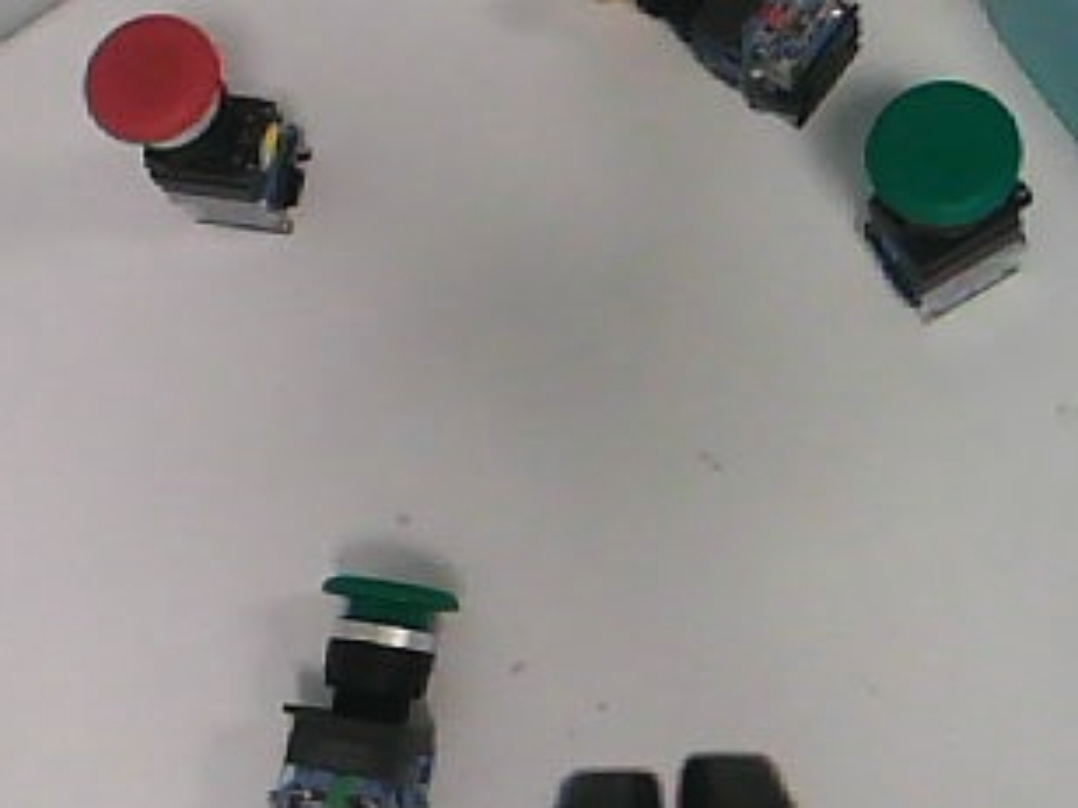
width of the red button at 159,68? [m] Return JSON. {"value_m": 0.038}
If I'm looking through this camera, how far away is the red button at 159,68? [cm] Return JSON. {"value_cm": 46.5}
